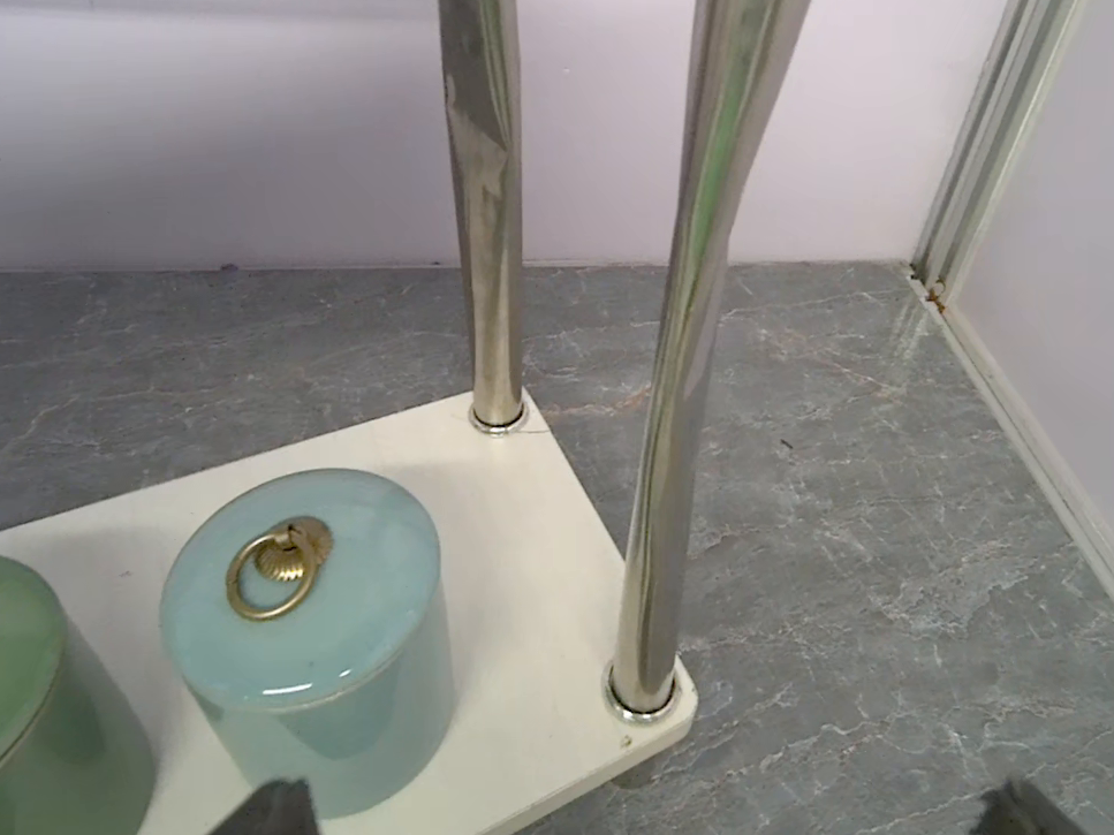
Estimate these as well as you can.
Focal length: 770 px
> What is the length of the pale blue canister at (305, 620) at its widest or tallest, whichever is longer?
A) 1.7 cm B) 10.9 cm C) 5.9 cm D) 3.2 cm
B
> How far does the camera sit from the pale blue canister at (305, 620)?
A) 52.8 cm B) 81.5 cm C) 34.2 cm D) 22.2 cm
D
